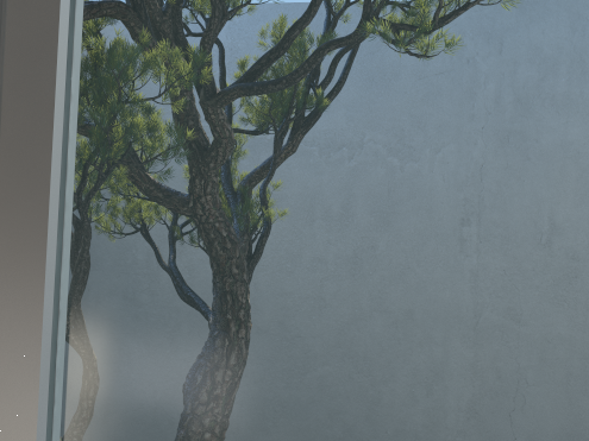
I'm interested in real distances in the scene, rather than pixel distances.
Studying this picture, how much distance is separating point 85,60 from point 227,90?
0.16 feet

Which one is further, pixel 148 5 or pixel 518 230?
pixel 148 5

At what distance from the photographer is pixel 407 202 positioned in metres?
0.32

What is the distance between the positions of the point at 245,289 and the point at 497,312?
76mm

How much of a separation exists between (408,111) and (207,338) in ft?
0.31

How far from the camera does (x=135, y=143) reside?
0.34 meters

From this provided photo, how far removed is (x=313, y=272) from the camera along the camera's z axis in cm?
33

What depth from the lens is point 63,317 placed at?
336 mm

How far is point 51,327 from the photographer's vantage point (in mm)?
332

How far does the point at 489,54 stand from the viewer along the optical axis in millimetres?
322

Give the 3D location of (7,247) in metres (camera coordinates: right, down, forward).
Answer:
(-0.09, 0.01, 0.33)

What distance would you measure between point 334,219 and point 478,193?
43 millimetres

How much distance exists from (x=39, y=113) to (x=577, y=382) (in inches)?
7.2

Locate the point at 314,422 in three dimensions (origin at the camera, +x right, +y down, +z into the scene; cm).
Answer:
(1, 6, 32)

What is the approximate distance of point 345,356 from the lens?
0.32 m

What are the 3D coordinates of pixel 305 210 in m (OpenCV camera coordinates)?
(0.00, 0.00, 0.33)

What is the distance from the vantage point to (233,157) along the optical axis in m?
0.33

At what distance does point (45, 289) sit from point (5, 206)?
3 cm

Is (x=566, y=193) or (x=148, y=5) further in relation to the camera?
(x=148, y=5)

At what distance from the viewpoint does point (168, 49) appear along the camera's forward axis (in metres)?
0.34
